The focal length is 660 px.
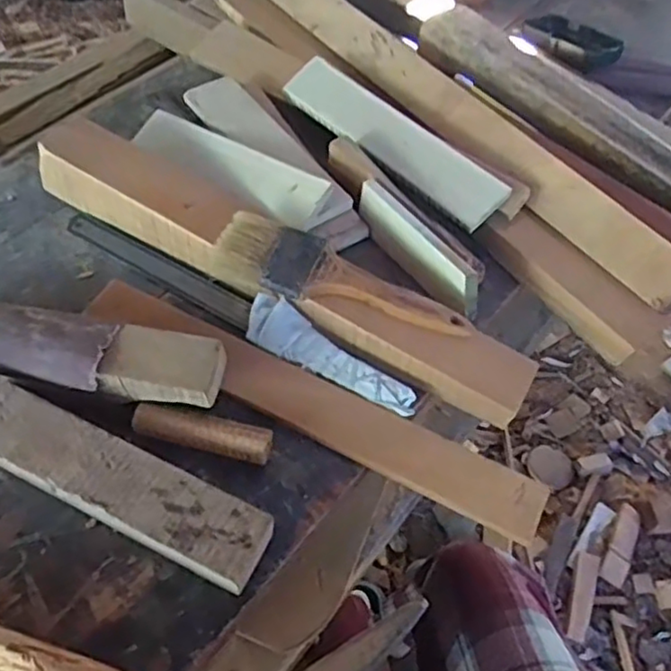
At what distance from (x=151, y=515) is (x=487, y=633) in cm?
31.1

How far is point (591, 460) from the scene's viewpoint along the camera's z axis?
1.189 m

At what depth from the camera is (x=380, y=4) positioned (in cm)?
72.2

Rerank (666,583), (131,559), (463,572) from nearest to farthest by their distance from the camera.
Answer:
(131,559) → (463,572) → (666,583)

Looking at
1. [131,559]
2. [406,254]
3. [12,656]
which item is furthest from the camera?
[406,254]

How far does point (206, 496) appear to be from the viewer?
1.249 ft

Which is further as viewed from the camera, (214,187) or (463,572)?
(463,572)

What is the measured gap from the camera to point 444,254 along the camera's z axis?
18.89 inches

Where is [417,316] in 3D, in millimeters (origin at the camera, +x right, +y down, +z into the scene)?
(57, -13, 459)

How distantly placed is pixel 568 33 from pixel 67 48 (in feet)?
6.014

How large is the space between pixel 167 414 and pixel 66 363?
0.072m

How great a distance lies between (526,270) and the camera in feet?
1.701

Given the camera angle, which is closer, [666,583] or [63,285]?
[63,285]

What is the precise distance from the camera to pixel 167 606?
1.229ft

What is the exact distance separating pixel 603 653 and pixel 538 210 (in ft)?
2.627

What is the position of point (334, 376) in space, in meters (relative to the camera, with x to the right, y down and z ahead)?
(-0.001, 0.028, 0.455)

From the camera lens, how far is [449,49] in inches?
24.45

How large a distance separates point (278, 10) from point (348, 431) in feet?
1.589

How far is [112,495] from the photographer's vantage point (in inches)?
14.85

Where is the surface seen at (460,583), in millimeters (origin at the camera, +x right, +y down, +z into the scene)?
(108, 214, 569)

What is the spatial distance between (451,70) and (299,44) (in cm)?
15.8

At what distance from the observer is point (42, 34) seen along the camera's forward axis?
2.231 meters

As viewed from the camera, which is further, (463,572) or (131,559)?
(463,572)
